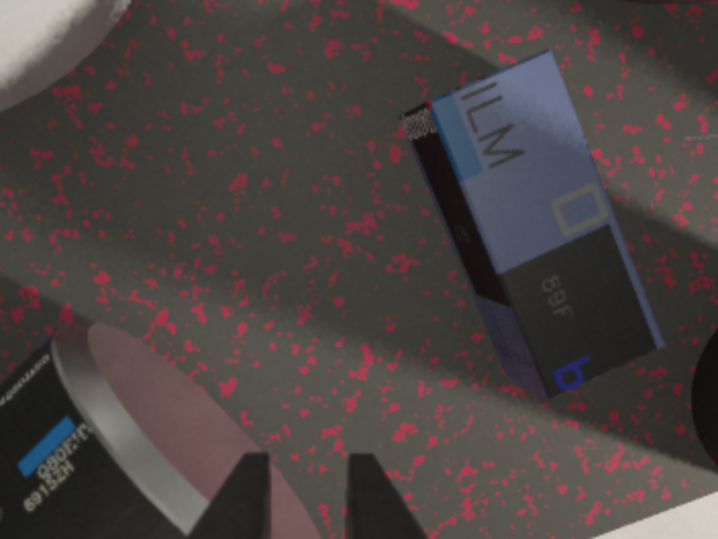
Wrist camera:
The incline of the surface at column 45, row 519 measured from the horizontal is 27 degrees.
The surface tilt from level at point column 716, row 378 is 90 degrees.
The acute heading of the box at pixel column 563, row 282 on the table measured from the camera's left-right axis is 66 degrees.
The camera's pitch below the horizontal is 80 degrees.
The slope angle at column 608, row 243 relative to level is 0 degrees.
